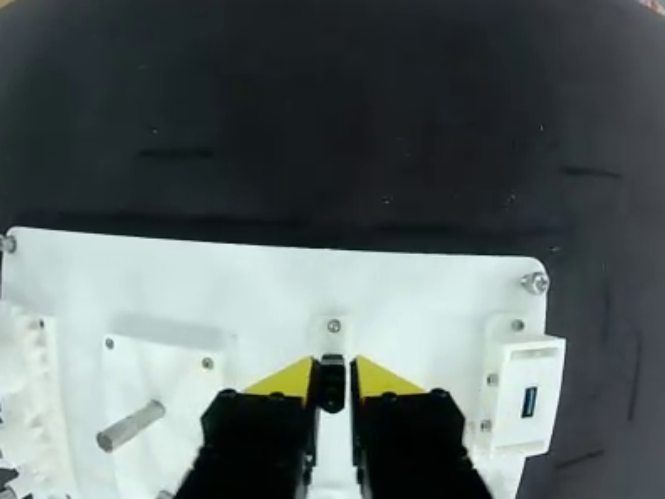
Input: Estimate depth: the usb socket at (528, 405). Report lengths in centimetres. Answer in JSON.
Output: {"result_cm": 11.3}
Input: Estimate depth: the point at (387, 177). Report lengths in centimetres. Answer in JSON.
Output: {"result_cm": 15.2}
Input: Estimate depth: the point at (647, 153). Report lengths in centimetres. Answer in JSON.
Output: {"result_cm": 15.0}
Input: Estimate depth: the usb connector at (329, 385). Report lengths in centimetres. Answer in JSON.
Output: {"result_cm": 10.2}
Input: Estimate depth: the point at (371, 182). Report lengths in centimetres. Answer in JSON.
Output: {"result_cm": 15.2}
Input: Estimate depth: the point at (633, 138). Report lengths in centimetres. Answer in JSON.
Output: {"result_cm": 15.1}
